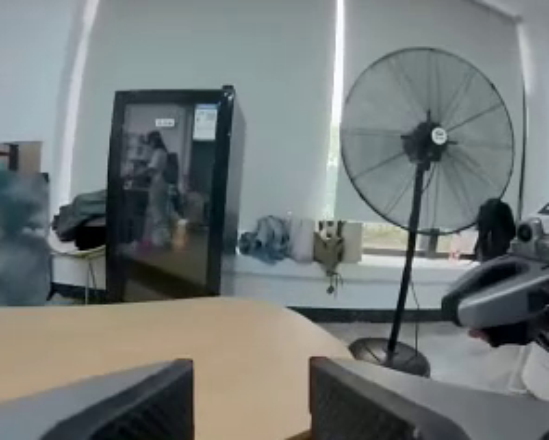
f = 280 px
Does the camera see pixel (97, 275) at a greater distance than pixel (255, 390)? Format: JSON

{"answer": true}

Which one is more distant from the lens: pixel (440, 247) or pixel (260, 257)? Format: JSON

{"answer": "pixel (440, 247)"}

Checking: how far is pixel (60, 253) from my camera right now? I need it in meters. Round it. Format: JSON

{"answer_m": 1.1}

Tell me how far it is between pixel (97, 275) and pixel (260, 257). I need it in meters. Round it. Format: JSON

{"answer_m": 1.0}

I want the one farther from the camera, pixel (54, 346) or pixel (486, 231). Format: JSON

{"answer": "pixel (486, 231)"}

